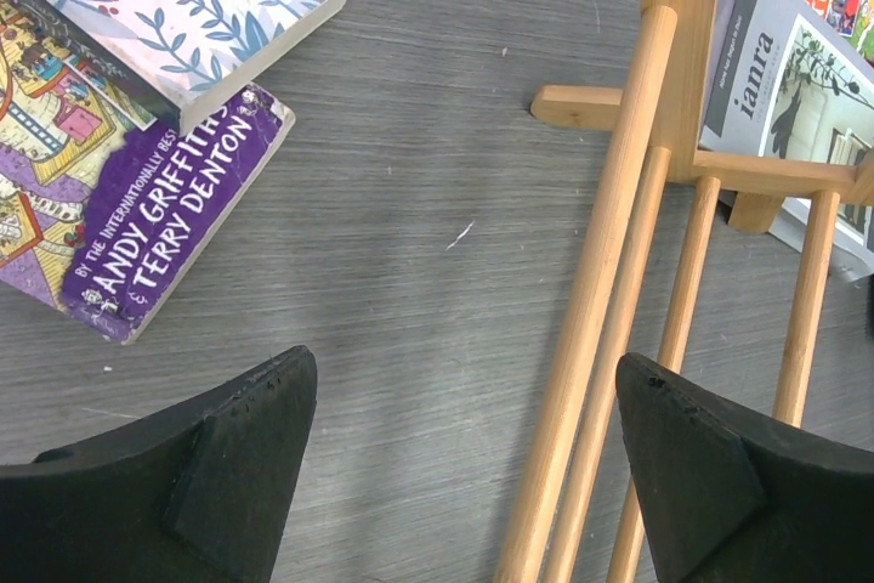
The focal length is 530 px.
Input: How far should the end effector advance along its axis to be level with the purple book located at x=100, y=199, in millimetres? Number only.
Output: 91
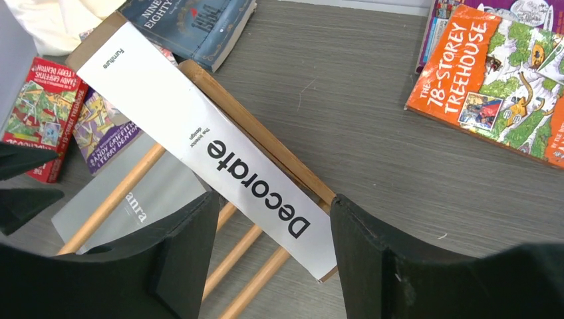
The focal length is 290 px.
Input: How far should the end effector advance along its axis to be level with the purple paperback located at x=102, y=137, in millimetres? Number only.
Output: 251
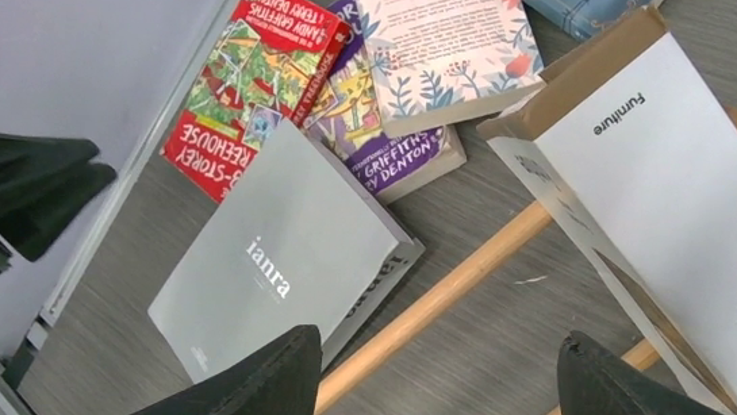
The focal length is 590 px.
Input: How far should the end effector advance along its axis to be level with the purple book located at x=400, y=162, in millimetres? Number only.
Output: 280
